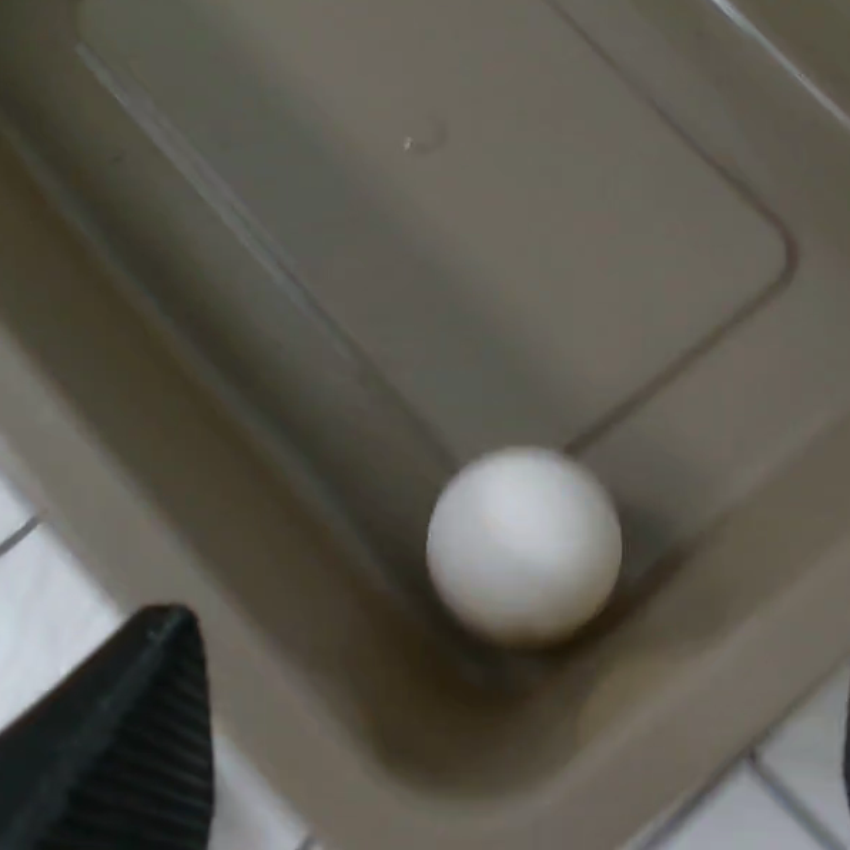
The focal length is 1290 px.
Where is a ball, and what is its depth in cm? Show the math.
Position in the image: (525, 541)
Edge pixels: (524, 448), (524, 646)
Size in the image = 646 - 448 = 198 px
Physical size ≈ 3.9 cm
Depth = focal length * physical size / size in the image = 1290 * 3.9 / 198 = 25.4 cm
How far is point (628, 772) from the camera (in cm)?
19.8
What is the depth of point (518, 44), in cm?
32.5
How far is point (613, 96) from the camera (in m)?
0.320
